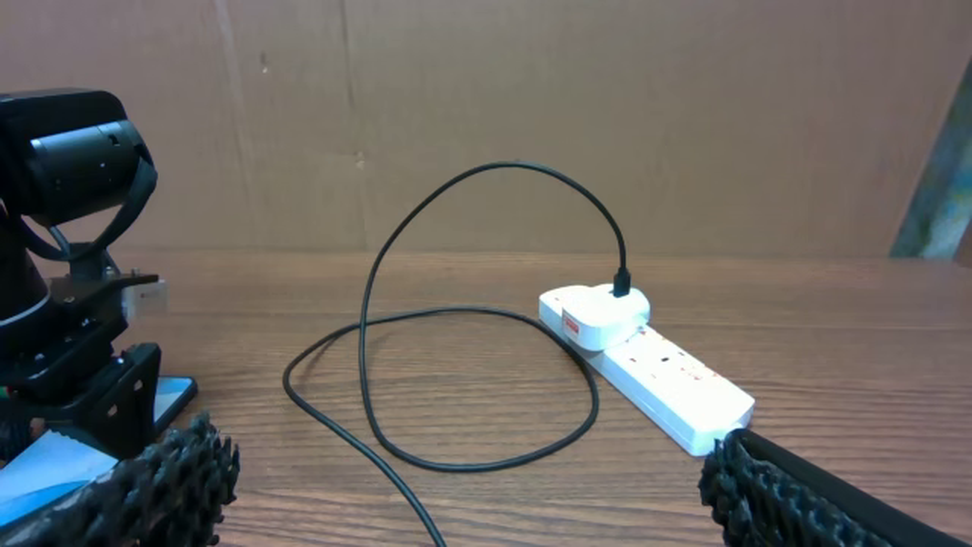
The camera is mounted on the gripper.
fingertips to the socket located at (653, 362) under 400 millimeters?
Yes.
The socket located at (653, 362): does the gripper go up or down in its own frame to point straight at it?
Down.
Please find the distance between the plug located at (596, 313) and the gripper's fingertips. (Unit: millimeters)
313 millimeters.
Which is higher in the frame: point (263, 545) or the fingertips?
The fingertips.
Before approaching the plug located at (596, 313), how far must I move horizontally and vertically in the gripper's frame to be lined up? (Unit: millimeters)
Right 89 millimeters, down 123 millimeters.
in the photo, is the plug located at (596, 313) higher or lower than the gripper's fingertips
Higher.
